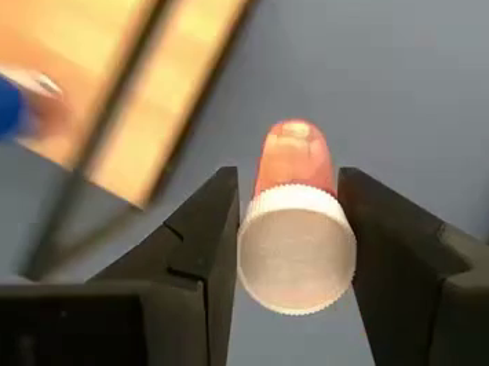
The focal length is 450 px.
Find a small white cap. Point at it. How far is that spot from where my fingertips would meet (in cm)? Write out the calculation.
Where the fingertips would meet: at (303, 194), depth ≈ 10.9 cm
Small white cap: at (295, 253), depth ≈ 9.0 cm
Forward = object depth - fingertip depth = 9.0 - 10.9 = -1.9 cm
Right of the fingertips ≈ -0.3 cm
Down from the fingertips ≈ 0.9 cm
Total distance = √(forward² + right² + down²) = √((-1.9)² + (-0.3)² + 0.9²) = 2.1 cm
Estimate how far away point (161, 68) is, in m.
0.297
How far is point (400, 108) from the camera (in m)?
0.338
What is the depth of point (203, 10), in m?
0.295
